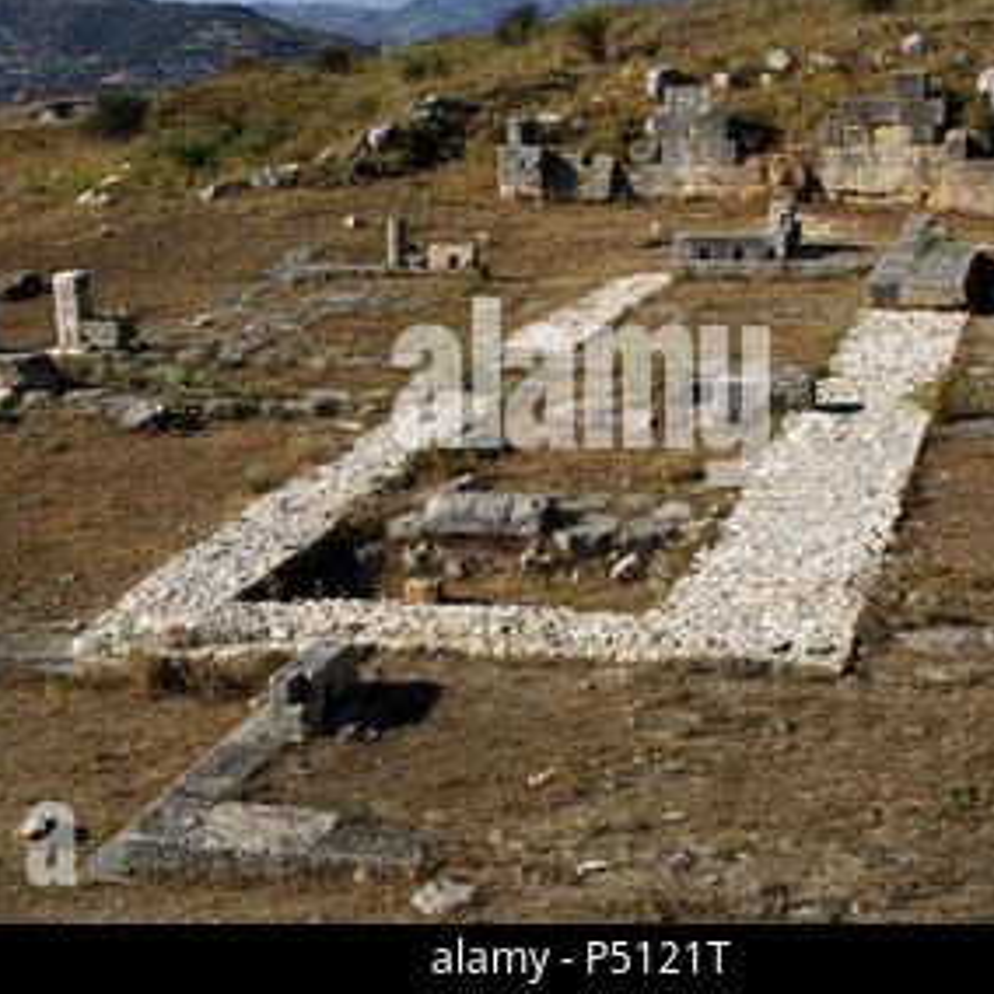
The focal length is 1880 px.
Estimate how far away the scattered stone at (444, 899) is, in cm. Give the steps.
Edges: (409, 905), (478, 887)
Physical size ≈ 30.3 cm
Size in the image = sqrt((478 - 409)^2 + (905 - 887)^2) = 71 px
Distance from the camera = focal length * physical size / size in the image = 1880 * 30.3 / 71 = 802.3 cm
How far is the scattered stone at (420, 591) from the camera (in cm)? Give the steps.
Edges: (401, 590), (445, 590)
Physical size ≈ 28.6 cm
Size in the image = 445 - 401 = 44 px
Distance from the camera = focal length * physical size / size in the image = 1880 * 28.6 / 44 = 1222.0 cm
